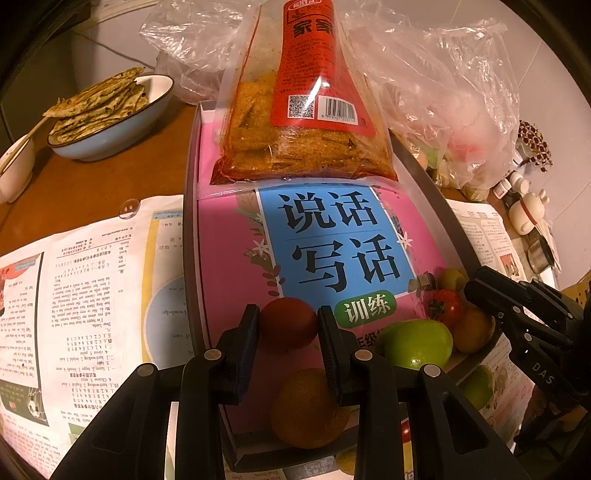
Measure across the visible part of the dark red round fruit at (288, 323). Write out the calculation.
True size ≈ 2.7 cm
Edges: (288, 297), (288, 350)
Size in the image = 350 - 297 = 53 px
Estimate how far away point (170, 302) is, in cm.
13.2
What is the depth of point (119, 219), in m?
0.152
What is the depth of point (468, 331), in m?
0.123
